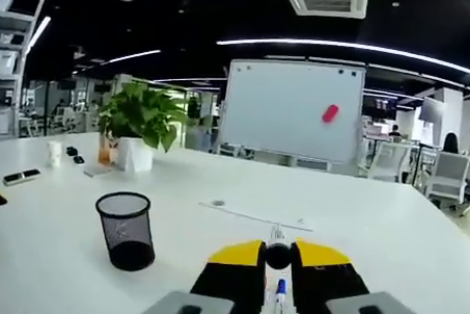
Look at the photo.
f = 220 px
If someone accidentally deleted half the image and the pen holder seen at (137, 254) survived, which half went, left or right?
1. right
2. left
1
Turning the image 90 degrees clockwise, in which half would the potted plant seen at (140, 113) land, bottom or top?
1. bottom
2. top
2
